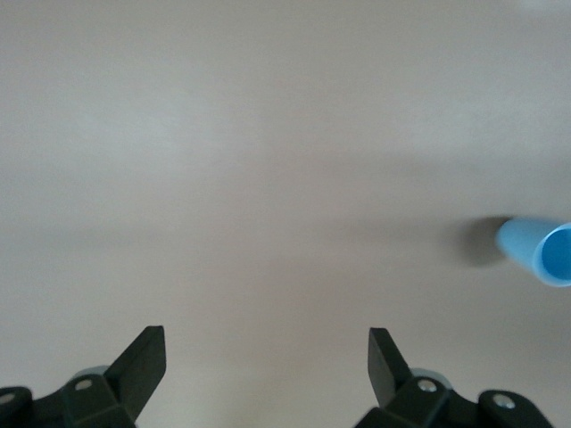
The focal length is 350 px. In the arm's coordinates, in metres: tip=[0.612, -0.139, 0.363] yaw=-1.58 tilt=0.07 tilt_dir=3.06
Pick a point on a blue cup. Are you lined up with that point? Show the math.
Blue cup: pixel (538, 242)
Going straight down, the gripper lands at: (282, 221)
Error right in the image ≈ 0.328 m
Error up in the image ≈ -0.022 m
Image right, in the arm's axes = (cos(yaw), sin(yaw)) = (cos(-1.58), sin(-1.58)) = (-0.009, -1.000)
Image up, in the arm's axes = (-sin(yaw), cos(yaw)) = (1.000, -0.009)
Move = error right * image right + error up * image up = 0.328 * (-0.009, -1.000) + (-0.022) * (1.000, -0.009) = (-0.025, -0.328) m
New position = tip + move = (0.612, -0.139) + (-0.025, -0.328) = (0.587, -0.467) m
Length of the move = sqrt((-0.025)^2 + (-0.328)^2) = 0.329 m
Lined up (within 0.02 m)? 0.329 >= 0.02, so no
